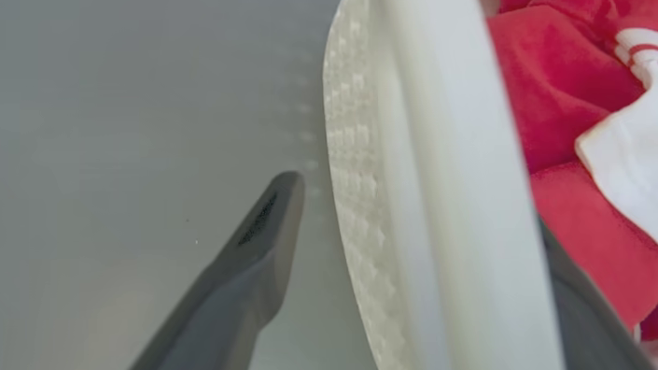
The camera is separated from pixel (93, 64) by 6.7 in.
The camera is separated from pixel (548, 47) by 5.2 in.
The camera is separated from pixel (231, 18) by 7.1 in.
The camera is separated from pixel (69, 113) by 6.7 in.
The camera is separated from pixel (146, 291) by 7.1 in.
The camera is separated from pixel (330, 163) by 7.1 in.
